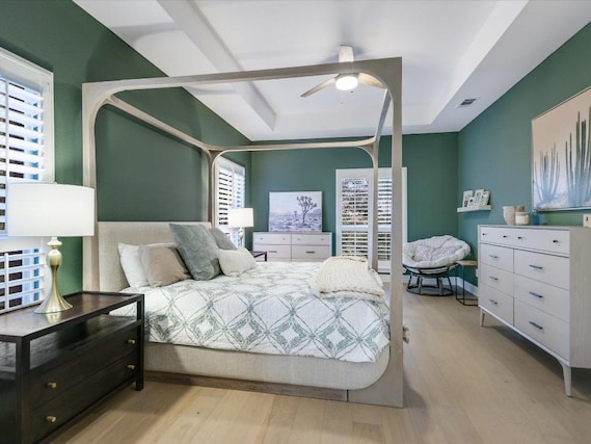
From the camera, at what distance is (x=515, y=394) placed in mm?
2047

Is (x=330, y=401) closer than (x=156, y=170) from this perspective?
Yes

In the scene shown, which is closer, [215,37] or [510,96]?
[215,37]

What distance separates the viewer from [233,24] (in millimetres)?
2764

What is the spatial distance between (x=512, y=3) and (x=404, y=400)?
9.63 feet

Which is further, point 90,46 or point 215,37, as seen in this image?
point 215,37

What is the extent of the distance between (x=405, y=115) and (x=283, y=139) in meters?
2.22

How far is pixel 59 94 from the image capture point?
82.3 inches

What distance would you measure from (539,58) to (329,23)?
205 centimetres

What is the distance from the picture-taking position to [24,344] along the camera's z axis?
51.4 inches

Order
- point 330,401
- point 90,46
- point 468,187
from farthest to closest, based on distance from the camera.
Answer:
point 468,187 → point 90,46 → point 330,401

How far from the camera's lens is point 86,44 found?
7.56ft

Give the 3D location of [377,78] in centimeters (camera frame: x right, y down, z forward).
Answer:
(50, -87, 191)

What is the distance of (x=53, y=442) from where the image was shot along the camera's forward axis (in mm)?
1615

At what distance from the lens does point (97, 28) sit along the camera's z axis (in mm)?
2392

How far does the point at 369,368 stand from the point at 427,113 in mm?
4298

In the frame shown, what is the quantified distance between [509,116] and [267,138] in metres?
3.80

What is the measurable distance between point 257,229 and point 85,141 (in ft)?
13.5

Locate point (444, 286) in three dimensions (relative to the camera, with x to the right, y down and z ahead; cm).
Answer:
(250, 108, 529)

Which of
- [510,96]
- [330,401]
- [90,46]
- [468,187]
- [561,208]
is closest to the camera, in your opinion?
[330,401]

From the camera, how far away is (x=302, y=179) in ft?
19.8

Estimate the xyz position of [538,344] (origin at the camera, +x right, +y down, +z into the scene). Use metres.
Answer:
(1.82, 0.92, 2.35)

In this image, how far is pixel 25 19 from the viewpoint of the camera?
1.87m
